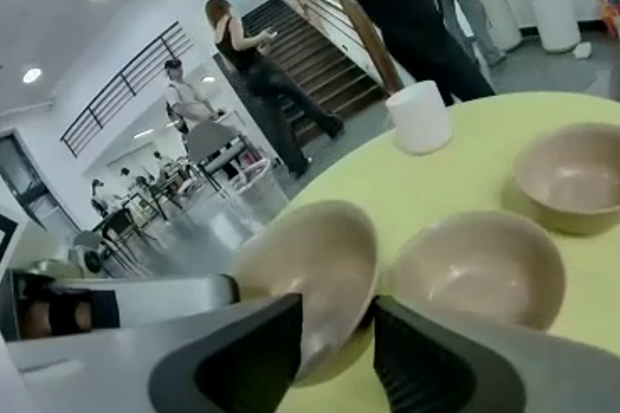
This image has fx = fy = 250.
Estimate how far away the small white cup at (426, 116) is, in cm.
37.3
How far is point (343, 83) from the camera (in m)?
2.836
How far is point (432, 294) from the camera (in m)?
0.177
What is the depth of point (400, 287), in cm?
16.8
